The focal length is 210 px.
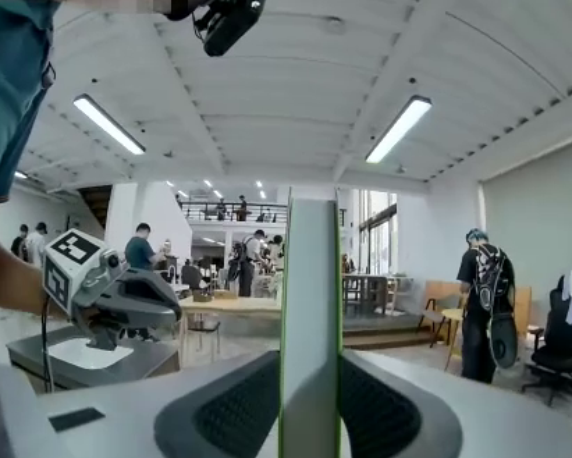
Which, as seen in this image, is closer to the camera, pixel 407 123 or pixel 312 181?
pixel 407 123

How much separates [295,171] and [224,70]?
190.4cm

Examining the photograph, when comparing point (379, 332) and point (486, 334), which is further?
point (379, 332)

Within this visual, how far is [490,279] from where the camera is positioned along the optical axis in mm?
1126

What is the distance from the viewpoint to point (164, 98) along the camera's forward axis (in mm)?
1918

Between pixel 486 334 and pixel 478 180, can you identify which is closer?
pixel 486 334

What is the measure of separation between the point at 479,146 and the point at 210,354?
14.308 ft

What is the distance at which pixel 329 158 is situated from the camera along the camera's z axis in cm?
303.7

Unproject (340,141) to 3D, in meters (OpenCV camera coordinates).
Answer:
(0.673, -1.141, 2.593)

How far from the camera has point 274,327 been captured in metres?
3.11

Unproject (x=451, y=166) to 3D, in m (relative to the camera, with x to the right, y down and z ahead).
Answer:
(2.514, -1.050, 2.668)

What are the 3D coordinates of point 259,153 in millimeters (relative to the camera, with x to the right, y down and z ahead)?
(-393, -1092, 3047)

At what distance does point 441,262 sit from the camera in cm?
282.9

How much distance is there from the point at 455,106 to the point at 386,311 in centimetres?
346.5

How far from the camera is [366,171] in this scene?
10.849ft

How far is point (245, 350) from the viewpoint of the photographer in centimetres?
251.1

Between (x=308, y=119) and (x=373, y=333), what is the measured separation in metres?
2.99

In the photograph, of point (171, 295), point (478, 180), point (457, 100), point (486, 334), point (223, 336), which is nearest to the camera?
point (171, 295)

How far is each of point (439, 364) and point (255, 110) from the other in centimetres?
352.5

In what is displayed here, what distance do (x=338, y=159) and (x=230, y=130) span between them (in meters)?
1.52

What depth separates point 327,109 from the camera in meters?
2.05

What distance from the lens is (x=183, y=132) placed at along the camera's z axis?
2538 millimetres

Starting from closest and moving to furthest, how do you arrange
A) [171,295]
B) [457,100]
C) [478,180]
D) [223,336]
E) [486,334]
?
[171,295]
[486,334]
[457,100]
[478,180]
[223,336]
